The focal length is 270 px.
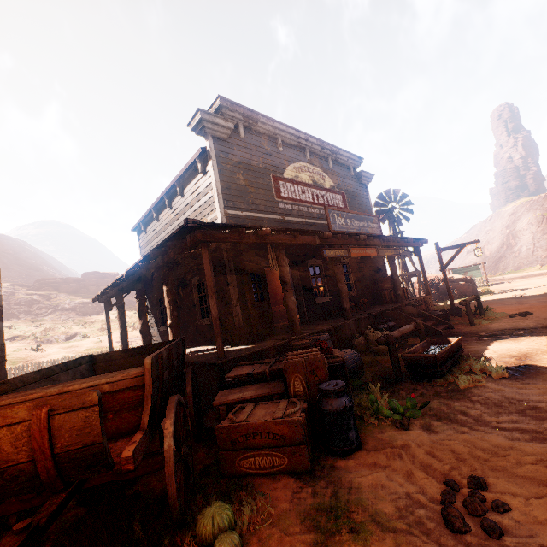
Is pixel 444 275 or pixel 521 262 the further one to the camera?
pixel 521 262

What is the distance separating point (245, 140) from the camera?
32.3 feet

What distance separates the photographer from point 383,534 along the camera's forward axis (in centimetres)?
214

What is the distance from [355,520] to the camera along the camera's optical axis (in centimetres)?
232

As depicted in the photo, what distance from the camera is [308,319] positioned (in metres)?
10.1

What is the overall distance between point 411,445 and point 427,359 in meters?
2.26

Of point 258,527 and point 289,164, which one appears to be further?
point 289,164

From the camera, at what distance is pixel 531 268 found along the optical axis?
41344 mm

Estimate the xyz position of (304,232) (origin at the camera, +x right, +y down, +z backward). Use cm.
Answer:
(88, -117, -770)

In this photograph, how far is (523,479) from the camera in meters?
2.46

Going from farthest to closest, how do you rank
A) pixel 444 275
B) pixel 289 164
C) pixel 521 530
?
1. pixel 444 275
2. pixel 289 164
3. pixel 521 530

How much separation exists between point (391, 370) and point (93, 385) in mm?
5558

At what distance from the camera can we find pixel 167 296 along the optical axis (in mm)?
7422

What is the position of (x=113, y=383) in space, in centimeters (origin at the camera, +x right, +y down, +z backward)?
(-146, 100, -250)

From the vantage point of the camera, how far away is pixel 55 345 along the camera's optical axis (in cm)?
2545

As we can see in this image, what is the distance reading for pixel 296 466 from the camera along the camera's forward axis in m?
3.08

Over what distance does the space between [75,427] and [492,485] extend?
3.47 meters

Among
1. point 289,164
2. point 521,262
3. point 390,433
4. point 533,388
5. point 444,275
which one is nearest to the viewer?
point 390,433

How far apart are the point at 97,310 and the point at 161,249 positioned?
41.6 m

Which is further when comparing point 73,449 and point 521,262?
point 521,262

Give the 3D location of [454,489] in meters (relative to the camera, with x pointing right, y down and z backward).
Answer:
(1.62, 1.93, -2.45)

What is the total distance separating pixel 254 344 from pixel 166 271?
10.3 ft

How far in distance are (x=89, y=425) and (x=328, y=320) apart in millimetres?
8148
